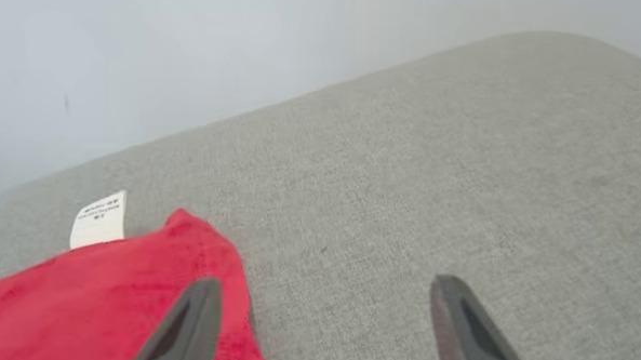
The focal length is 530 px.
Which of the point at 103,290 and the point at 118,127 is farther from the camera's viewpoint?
the point at 118,127

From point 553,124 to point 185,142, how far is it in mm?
240

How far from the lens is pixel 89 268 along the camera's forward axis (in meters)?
0.25

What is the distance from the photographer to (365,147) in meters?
0.31

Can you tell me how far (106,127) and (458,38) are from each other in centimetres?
37.4

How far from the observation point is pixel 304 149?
32.6 centimetres

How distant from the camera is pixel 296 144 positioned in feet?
1.10

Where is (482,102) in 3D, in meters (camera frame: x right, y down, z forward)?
(0.100, -0.048, 0.330)

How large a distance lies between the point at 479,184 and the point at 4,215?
0.29 m

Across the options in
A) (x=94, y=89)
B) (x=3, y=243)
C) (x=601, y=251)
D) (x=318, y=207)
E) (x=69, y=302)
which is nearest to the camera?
(x=601, y=251)

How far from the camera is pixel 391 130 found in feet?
1.06

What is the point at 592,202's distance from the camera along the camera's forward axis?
0.754ft

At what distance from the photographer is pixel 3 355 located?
8.76 inches

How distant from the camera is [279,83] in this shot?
563 mm

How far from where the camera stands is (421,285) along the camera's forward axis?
208mm

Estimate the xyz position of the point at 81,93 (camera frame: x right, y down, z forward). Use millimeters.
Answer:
(-230, -82, 530)

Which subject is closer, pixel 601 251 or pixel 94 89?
pixel 601 251

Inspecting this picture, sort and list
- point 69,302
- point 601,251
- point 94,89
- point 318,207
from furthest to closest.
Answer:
point 94,89 > point 318,207 > point 69,302 > point 601,251

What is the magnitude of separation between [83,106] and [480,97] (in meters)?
0.39

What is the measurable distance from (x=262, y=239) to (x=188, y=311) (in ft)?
0.53

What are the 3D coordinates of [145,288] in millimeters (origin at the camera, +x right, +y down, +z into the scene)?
(-78, 48, 236)

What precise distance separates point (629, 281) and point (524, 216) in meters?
0.05

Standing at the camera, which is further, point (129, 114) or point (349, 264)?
point (129, 114)
